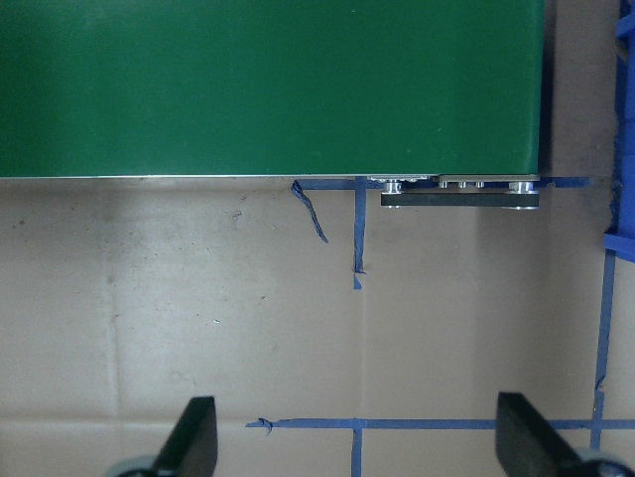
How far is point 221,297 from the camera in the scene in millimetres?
455

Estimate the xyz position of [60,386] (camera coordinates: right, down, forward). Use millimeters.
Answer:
(-266, 151, 471)

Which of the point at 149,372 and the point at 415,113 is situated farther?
the point at 149,372

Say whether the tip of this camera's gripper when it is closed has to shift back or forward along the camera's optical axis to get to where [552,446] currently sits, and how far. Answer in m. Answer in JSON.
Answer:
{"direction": "back", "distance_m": 0.048}

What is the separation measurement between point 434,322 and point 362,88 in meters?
0.232

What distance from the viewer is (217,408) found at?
469 mm

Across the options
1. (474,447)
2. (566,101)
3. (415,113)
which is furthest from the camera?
(474,447)

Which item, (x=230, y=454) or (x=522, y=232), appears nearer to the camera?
(x=522, y=232)

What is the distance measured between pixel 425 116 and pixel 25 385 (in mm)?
470

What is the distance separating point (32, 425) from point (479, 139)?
0.517 m

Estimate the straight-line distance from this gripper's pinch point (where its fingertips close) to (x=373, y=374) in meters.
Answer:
0.312

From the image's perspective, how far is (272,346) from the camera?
459 mm

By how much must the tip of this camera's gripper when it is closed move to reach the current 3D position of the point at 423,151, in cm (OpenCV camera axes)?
(7.0, -12.6, 20.4)

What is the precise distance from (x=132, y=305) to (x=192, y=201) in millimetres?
122

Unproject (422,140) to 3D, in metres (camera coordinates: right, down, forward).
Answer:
(0.081, -0.077, 0.363)

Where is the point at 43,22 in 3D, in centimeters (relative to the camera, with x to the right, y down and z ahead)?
(-21.8, -17.0, 36.1)

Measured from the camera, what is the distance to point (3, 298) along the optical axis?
461mm

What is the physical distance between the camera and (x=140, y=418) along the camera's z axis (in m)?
0.472

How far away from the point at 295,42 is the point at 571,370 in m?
0.399

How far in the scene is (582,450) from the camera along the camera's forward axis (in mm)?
462

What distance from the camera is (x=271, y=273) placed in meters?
0.450

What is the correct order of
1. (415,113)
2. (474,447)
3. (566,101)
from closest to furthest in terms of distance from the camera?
1. (415,113)
2. (566,101)
3. (474,447)

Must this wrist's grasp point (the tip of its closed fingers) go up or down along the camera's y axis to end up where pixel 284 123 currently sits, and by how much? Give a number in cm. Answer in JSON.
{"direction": "up", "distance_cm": 14.8}

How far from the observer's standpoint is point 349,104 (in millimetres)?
362

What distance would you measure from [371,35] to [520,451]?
31.4 centimetres

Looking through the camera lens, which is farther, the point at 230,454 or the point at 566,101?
the point at 230,454

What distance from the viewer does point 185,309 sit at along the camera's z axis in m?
0.457
